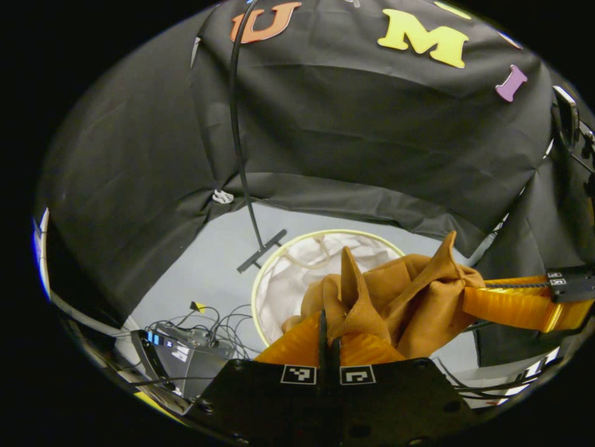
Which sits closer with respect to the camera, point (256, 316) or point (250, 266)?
point (256, 316)

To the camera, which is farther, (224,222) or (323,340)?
(224,222)

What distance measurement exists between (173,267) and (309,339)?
1.05 meters

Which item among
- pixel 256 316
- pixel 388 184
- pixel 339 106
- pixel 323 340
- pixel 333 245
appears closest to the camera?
pixel 323 340

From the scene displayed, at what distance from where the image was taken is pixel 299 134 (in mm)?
774

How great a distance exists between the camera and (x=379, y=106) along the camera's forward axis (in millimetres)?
578

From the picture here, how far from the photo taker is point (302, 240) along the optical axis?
0.50 meters

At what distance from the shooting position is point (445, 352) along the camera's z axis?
0.57m

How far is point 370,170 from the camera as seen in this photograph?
0.84 m

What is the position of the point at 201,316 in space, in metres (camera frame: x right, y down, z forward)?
(-0.456, 0.456, 0.735)

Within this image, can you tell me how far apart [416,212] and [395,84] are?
74.5 cm

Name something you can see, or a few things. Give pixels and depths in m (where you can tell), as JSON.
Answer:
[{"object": "brown garment", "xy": [398, 301]}, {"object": "laundry hamper", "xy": [271, 267], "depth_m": 0.484}, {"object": "black stand pole", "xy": [238, 153]}]

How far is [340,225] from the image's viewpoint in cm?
101.6

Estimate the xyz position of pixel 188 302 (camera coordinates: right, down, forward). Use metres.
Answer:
(-0.536, 0.405, 0.773)

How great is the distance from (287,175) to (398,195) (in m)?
0.57

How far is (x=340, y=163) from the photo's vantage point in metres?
0.85

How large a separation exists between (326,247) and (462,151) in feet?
2.48

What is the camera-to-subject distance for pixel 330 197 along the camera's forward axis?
38.05 inches
